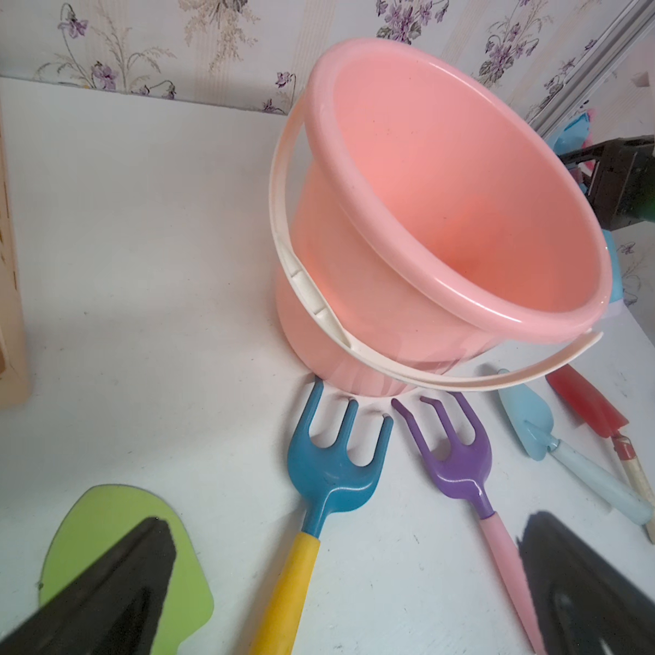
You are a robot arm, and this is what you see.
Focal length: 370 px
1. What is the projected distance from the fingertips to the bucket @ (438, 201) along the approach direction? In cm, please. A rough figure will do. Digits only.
28
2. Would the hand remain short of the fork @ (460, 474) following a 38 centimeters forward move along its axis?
No.
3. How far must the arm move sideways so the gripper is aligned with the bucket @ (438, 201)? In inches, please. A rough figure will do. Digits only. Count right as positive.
3
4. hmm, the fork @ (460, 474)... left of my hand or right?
right
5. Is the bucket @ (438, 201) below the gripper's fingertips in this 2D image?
No.
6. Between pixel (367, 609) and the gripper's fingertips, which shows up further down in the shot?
Pixel (367, 609).
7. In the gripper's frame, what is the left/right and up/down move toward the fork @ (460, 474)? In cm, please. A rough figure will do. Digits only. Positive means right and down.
[9, 16]
